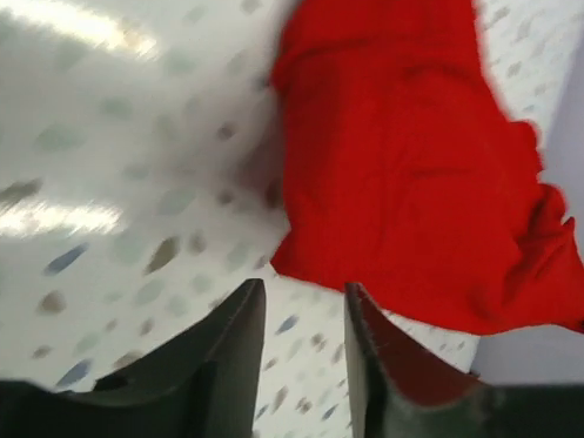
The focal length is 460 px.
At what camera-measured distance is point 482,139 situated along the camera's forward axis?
0.341 m

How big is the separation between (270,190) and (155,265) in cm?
8.0

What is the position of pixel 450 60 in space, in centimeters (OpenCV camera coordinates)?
(11.1, -11.1, 30.9)

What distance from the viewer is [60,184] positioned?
185 mm

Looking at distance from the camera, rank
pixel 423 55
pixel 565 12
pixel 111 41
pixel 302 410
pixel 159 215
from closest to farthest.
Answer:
pixel 111 41 < pixel 159 215 < pixel 423 55 < pixel 302 410 < pixel 565 12

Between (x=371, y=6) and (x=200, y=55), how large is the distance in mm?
110

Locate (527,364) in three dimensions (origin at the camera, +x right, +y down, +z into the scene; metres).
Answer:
(0.414, 0.257, 0.775)

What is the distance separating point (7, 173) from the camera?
0.170 metres

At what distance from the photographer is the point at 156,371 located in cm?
7.6

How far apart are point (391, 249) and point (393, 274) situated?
1.7cm

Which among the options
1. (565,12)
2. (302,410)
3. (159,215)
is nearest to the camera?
(159,215)

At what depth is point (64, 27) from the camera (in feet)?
0.550

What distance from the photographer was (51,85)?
0.560 ft

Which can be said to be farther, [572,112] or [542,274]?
[572,112]

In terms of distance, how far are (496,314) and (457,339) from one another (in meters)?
0.340

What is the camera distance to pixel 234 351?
0.088 metres

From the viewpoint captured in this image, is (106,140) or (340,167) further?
(340,167)

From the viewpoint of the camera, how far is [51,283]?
19.5 centimetres

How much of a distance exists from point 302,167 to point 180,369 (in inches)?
6.46

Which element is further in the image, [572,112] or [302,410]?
[572,112]

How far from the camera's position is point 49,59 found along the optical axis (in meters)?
0.168

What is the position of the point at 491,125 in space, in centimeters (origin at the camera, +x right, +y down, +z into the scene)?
(16.8, -7.9, 37.0)

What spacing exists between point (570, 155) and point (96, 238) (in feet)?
2.532
